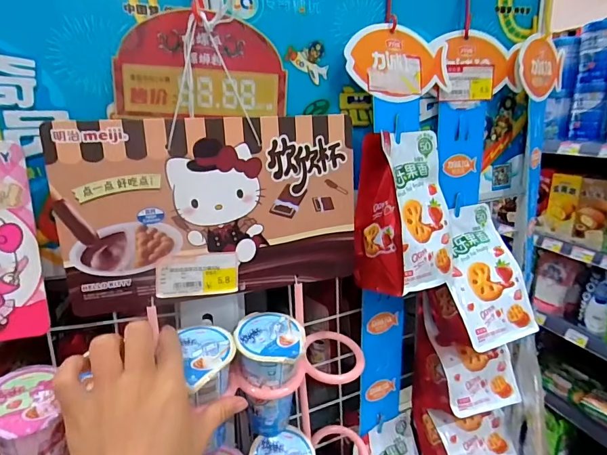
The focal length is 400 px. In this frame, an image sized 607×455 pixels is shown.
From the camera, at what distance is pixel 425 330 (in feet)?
1.566

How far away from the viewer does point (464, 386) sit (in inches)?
17.46

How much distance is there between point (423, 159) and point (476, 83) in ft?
0.370

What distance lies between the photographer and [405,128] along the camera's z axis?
0.402 meters

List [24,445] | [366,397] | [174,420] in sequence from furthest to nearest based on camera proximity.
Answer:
[366,397], [24,445], [174,420]

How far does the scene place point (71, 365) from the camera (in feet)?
0.890

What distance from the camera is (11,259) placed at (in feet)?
1.021

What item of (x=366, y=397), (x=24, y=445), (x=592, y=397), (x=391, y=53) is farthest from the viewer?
(x=592, y=397)

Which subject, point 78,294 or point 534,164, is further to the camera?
point 534,164

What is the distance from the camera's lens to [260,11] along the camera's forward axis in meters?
0.337

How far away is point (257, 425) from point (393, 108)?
1.128 feet

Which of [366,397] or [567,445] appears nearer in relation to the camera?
[366,397]

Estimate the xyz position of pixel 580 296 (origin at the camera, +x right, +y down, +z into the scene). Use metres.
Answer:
(0.982, 0.246, 1.408)

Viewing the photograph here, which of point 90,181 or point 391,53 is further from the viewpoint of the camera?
point 391,53

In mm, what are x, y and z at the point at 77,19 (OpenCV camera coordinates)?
(-171, -157, 300)

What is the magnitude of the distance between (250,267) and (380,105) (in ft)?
0.646

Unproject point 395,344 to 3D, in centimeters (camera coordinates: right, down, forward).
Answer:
(10.9, 14.0, 47.3)

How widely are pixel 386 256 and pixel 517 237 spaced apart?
260mm

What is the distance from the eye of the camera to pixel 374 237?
389 millimetres

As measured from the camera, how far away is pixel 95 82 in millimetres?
315

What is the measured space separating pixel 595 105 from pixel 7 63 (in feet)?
4.938

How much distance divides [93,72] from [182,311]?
0.221m

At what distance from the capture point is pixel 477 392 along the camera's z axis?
0.447m
